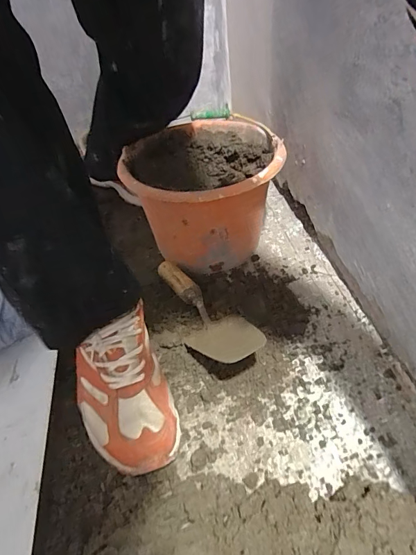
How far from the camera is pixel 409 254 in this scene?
44.5 cm

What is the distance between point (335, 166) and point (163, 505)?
0.501 m

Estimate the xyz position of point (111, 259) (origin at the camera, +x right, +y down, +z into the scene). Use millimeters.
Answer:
(-98, -19, 393)

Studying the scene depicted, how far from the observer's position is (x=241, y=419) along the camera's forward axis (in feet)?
1.566

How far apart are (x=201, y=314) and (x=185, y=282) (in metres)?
0.060

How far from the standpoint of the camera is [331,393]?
1.621 ft

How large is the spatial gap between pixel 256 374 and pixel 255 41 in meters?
0.712

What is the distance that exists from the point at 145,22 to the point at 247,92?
54.2 cm

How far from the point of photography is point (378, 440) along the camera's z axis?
0.441 metres

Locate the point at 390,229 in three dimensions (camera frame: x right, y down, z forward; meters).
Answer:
(0.223, -0.059, 0.475)

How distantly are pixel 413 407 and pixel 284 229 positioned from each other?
410mm

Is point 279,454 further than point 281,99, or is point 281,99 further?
point 281,99

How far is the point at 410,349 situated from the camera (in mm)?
478

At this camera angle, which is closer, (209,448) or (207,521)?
(207,521)

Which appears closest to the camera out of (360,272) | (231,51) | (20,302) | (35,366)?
(20,302)

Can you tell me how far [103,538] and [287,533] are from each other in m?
0.168

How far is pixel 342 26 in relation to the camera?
49.0 cm

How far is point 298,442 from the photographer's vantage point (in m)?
0.450

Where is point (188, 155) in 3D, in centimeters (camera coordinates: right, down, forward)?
(-3.8, -23.3, 73.9)

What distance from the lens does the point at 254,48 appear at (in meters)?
0.852

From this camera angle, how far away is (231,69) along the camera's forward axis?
1.074 meters

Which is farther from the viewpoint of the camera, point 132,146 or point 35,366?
point 132,146

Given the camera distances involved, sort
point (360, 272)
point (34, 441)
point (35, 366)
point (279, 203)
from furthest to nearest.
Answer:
point (279, 203) > point (360, 272) > point (35, 366) > point (34, 441)
